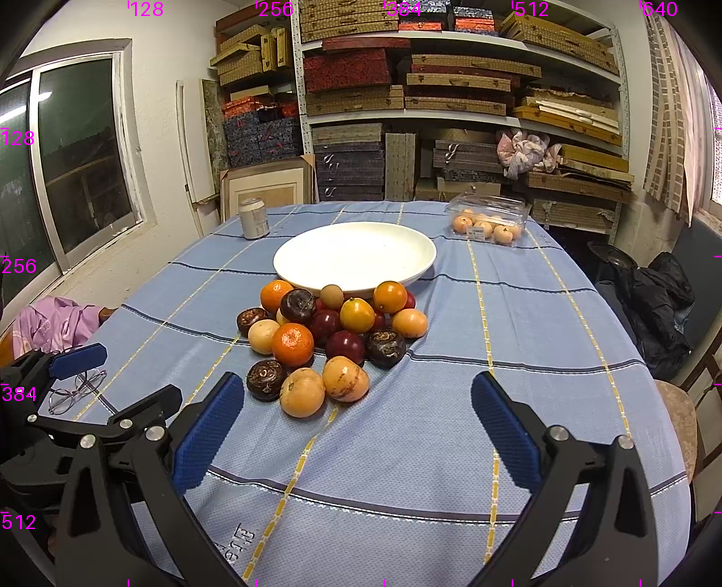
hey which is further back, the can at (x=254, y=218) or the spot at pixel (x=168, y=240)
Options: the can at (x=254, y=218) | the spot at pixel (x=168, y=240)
the spot at pixel (x=168, y=240)
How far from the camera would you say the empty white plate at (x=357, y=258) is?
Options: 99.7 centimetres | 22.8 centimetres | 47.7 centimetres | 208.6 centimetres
47.7 centimetres
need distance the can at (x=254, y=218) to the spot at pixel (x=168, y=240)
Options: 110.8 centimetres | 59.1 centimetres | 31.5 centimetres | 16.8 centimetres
110.8 centimetres
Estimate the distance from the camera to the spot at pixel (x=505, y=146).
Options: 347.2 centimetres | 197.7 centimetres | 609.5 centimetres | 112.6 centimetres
112.6 centimetres
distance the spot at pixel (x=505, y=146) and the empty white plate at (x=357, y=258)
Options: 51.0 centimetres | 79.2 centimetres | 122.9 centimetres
122.9 centimetres
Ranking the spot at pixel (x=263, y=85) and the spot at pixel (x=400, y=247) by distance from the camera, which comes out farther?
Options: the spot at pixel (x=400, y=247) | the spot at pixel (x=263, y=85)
the spot at pixel (x=263, y=85)
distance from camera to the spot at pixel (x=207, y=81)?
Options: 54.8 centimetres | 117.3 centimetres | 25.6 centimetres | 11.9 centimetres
117.3 centimetres
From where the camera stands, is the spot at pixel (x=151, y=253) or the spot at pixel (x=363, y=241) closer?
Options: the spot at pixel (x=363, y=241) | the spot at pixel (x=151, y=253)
the spot at pixel (x=363, y=241)
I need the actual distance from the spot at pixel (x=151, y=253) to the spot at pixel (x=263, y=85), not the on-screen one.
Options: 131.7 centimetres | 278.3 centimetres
131.7 centimetres
